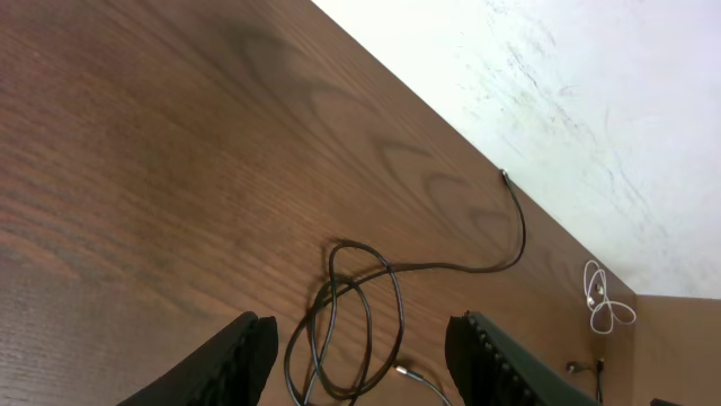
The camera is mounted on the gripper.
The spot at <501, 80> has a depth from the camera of 43.8 cm.
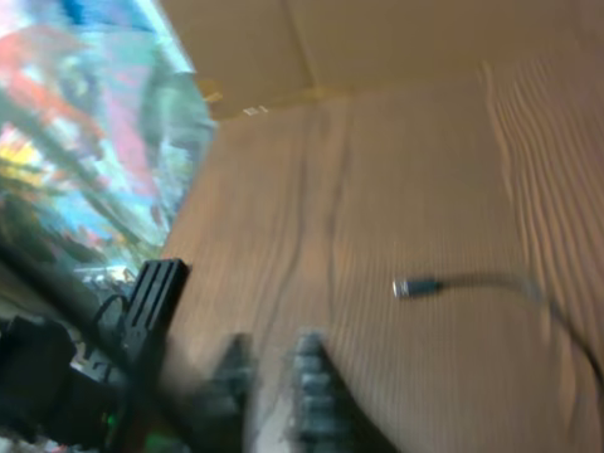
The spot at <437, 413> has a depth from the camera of 33.6 cm.
